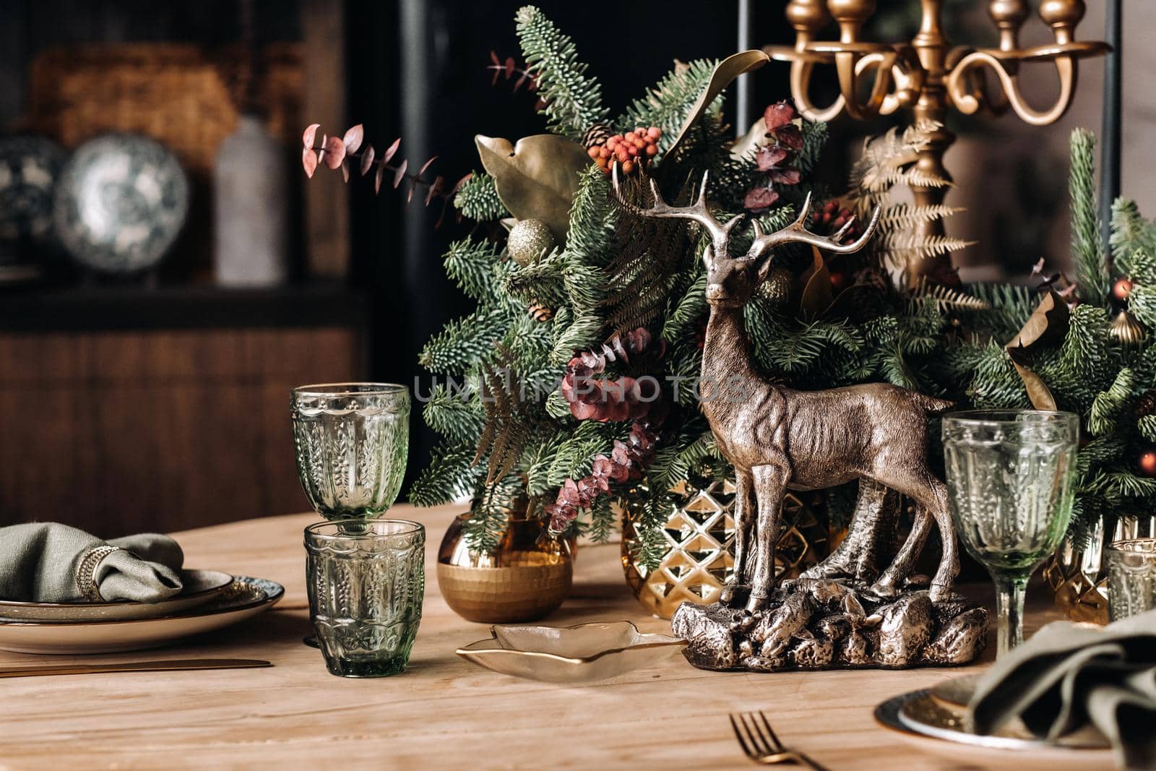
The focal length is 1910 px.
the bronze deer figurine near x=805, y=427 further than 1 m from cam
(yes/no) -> yes
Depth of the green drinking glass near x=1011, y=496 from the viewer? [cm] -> about 122.5 cm
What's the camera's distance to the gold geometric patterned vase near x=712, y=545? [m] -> about 1.420 m
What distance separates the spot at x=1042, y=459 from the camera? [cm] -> about 122.1 cm
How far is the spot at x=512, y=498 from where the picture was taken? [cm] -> about 143.8 cm
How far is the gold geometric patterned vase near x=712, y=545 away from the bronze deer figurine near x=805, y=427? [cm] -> about 15.0 cm
